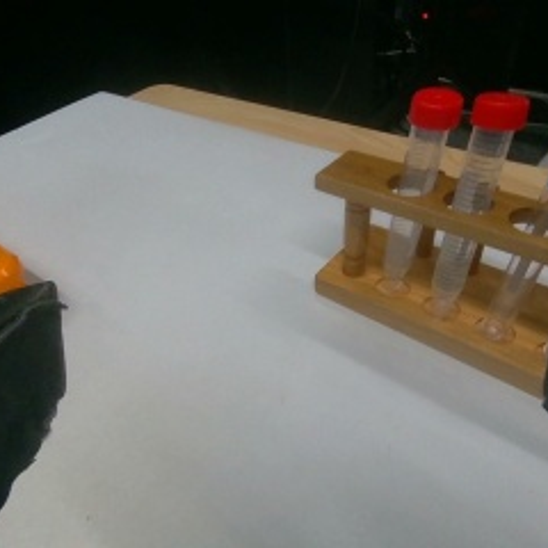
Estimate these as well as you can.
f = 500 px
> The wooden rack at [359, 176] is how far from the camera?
It's roughly 25.6 cm from the lens.
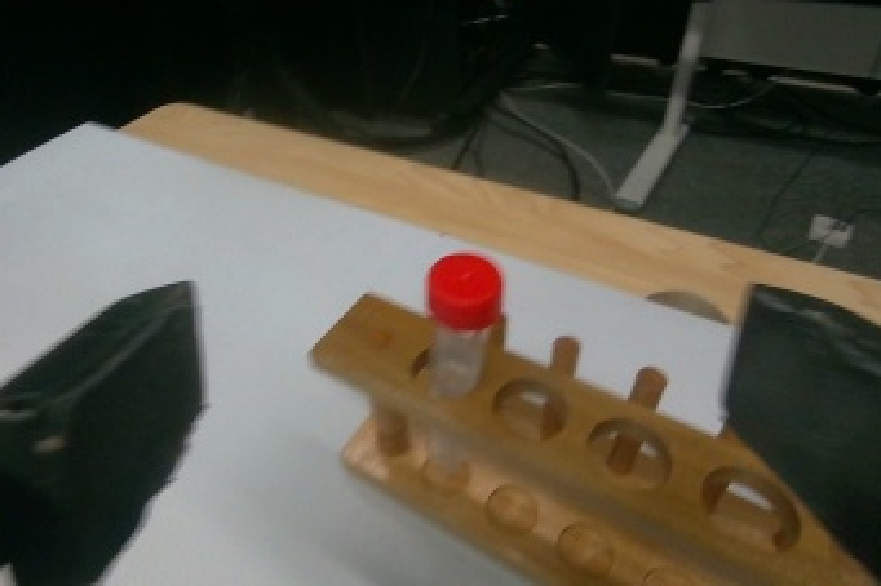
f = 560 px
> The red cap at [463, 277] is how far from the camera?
It's roughly 14.9 cm from the lens.
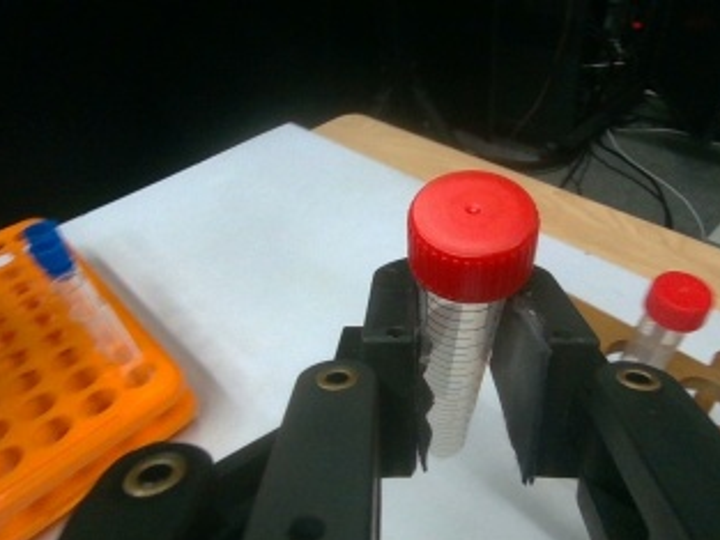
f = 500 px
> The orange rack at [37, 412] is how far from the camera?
It's roughly 26.4 cm from the lens.
